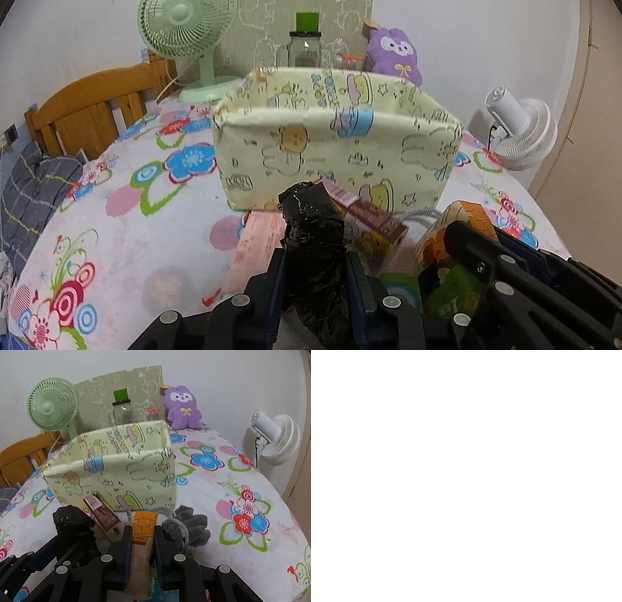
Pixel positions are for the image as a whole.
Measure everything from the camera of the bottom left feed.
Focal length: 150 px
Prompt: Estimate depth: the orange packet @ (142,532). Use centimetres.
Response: 10.2

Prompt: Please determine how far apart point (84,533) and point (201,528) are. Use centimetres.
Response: 12.9

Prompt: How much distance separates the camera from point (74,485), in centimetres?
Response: 18.4

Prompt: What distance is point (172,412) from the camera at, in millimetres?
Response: 525

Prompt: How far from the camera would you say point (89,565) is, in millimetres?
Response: 60

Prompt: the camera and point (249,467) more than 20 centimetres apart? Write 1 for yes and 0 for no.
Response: 1

